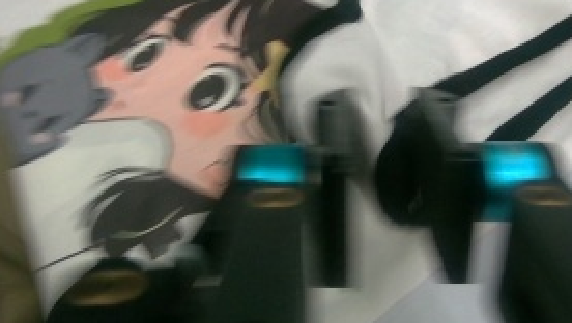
Could you estimate how far point 67,40 is from the camera? I need it in mm. A rough figure will do.
Answer: 233 millimetres.
Could you estimate how far point 241,245 is from the camera? I need it in mm. A rough figure will do.
Answer: 63 millimetres.
Could you estimate how far point 299,251 is from the camera? I need it in mm. A rough figure will do.
Answer: 61 millimetres.
Could you estimate how far point 125,36 is from the camera? I need it in mm. A rough figure will do.
Answer: 224 millimetres.
Could you estimate how far point 69,11 is from the camera? I need it in mm. A rough figure will do.
Answer: 246 millimetres.
